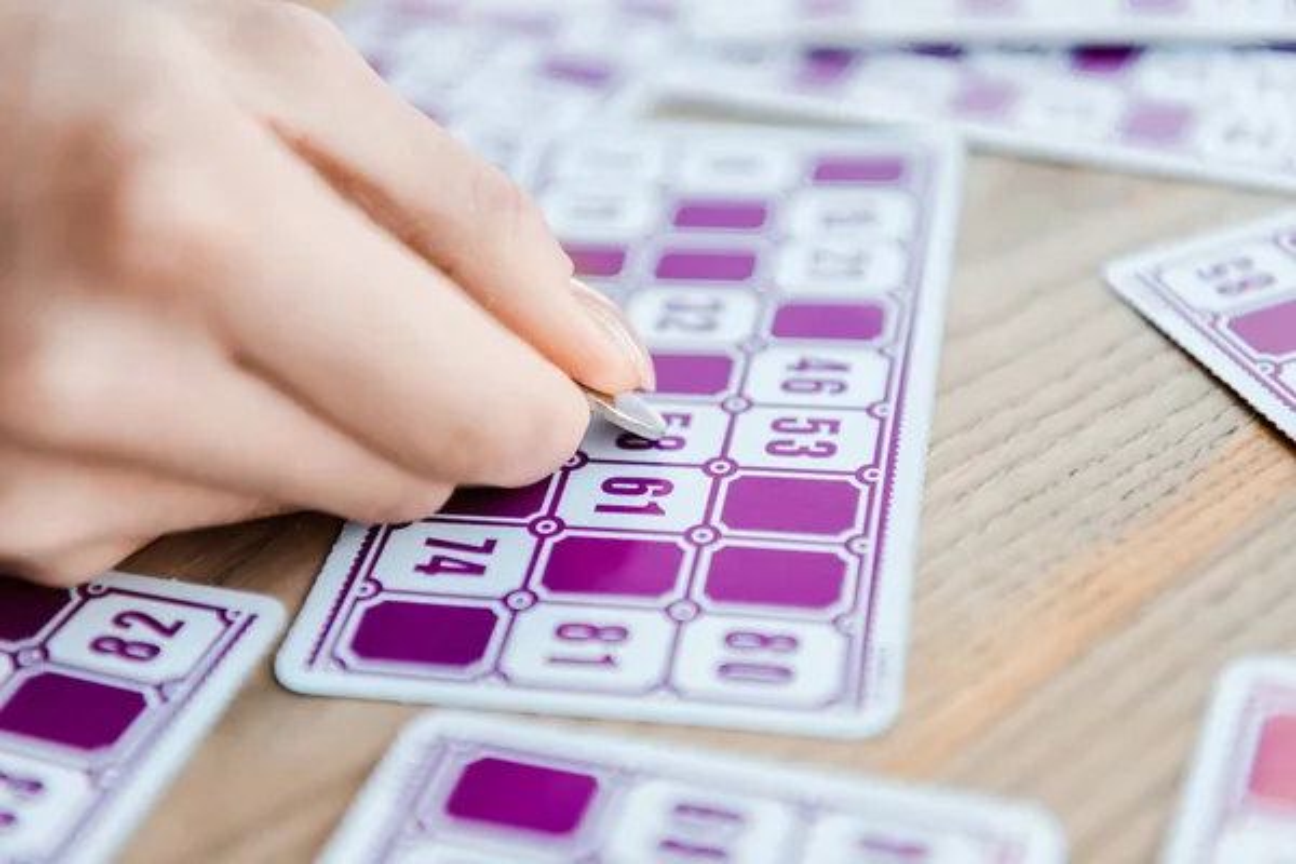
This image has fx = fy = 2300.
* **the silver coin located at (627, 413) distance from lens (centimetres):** 27.5
